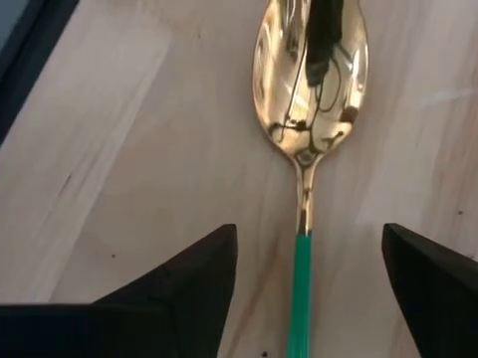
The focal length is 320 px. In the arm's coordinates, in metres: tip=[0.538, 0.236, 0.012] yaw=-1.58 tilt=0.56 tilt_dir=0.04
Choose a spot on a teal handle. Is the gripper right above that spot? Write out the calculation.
Teal handle: at (302, 284)
Going straight down, the gripper lands at: (310, 235)
Error right in the image ≈ -0.004 m
Error up in the image ≈ -0.016 m
Image right, in the arm's axes = (cos(yaw), sin(yaw)) = (cos(-1.58), sin(-1.58)) = (-0.009, -1.000)
Image up, in the arm's axes = (-sin(yaw), cos(yaw)) = (1.000, -0.009)
Move = error right × image right + error up × image up = -0.004 × (-0.009, -1.000) + (-0.016) × (1.000, -0.009) = (-0.016, 0.004) m
Target = tip + move = (0.538, 0.236) + (-0.016, 0.004) = (0.522, 0.240) m
Distance to move = √((-0.016)² + 0.004²) = 0.016 m
Lined up (within 0.02 m)? 0.016 < 0.02, so yes
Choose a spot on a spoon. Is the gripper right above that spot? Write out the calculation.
Spoon: at (311, 48)
Going straight down, the gripper lands at: (310, 235)
Error right in the image ≈ 0.000 m
Error up in the image ≈ 0.061 m
Image right, in the arm's axes = (cos(yaw), sin(yaw)) = (cos(-1.58), sin(-1.58)) = (-0.009, -1.000)
Image up, in the arm's axes = (-sin(yaw), cos(yaw)) = (1.000, -0.009)
Move = error right × image right + error up × image up = 0.000 × (-0.009, -1.000) + 0.061 × (1.000, -0.009) = (0.061, -0.001) m
Target = tip + move = (0.538, 0.236) + (0.061, -0.001) = (0.599, 0.235) m
Distance to move = √(0.061² + (-0.001)²) = 0.061 m
Lined up (within 0.02 m)? 0.061 ≥ 0.02, so no
